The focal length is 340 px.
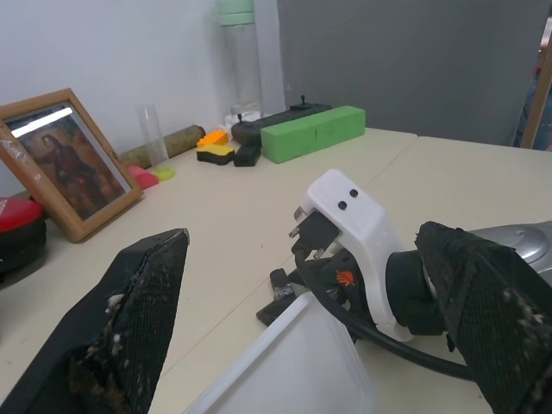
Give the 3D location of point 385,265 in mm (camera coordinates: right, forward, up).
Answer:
(62, 196, -33)

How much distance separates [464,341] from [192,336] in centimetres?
25.2

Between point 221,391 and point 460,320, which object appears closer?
point 460,320

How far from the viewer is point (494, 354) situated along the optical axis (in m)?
0.069

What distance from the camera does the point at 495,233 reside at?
0.209 meters

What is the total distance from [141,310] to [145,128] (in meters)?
0.566

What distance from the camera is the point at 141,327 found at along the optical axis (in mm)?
68

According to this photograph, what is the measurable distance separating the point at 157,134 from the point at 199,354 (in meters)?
0.423

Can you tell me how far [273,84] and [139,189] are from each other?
0.583m

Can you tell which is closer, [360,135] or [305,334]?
[305,334]

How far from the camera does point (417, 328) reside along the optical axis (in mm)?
193

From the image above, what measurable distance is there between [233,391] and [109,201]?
1.372 ft

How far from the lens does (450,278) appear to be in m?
0.084

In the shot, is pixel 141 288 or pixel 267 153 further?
pixel 267 153

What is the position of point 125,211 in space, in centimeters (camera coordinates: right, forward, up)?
(-22.8, 51.5, -0.5)

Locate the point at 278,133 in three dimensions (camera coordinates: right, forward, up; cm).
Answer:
(0.4, 60.8, 13.4)

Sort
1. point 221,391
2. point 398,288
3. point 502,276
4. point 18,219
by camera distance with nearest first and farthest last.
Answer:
point 502,276
point 221,391
point 398,288
point 18,219

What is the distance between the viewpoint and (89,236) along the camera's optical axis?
0.461 metres

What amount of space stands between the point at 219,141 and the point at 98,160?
265mm

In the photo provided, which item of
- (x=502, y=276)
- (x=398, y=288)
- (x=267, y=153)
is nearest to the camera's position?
(x=502, y=276)

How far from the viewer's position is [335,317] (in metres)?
0.179

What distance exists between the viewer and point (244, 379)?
15.5cm

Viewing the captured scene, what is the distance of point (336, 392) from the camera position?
0.192 metres
